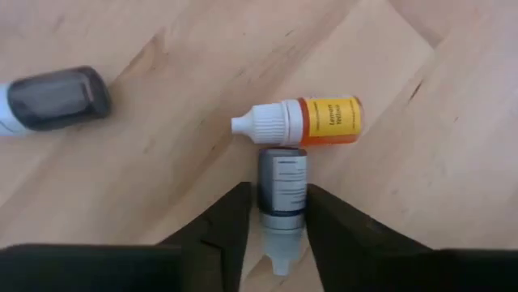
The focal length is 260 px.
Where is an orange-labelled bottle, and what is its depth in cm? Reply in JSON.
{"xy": [312, 122], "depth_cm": 8.8}
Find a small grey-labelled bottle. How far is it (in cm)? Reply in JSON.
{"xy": [282, 191], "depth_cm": 9.1}
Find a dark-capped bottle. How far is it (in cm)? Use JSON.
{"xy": [53, 97], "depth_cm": 8.1}
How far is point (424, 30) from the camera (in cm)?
11.0
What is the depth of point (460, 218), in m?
0.117
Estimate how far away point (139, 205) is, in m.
0.098
